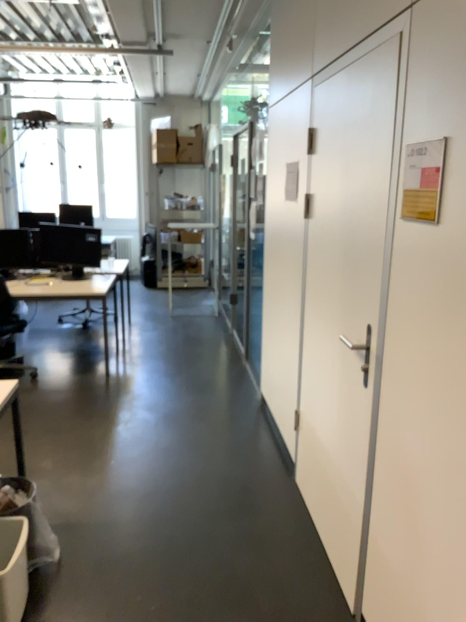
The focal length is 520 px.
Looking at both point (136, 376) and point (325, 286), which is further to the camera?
point (136, 376)

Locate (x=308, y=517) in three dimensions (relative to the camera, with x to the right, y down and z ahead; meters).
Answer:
(0.37, 1.03, 2.54)

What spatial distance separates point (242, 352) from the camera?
4824mm

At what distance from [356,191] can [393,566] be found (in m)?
1.26

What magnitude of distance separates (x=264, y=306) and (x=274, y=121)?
4.01 ft

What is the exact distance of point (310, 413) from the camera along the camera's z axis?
2568mm

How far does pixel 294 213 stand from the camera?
10.2 feet

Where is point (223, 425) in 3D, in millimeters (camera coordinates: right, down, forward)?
(-59, 817, 3539)

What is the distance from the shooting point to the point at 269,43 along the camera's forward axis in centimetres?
348

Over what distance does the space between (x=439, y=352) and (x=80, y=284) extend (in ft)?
12.0

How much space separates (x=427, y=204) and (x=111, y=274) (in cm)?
366

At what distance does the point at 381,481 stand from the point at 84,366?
330 centimetres

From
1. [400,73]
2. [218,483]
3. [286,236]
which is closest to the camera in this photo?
[400,73]

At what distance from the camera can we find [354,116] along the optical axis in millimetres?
1921

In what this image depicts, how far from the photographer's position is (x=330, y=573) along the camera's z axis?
2.23 metres

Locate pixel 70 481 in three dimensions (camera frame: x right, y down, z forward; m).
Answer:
(-0.88, 0.96, 2.85)

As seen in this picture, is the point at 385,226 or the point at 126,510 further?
the point at 126,510

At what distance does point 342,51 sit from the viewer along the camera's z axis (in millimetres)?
2020

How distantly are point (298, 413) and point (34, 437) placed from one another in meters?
1.71

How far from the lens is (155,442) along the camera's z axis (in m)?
3.28

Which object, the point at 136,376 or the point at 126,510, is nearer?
the point at 126,510

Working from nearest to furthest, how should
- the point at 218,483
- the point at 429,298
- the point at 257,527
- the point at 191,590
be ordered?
the point at 429,298 → the point at 191,590 → the point at 257,527 → the point at 218,483

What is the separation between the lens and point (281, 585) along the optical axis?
2141 millimetres
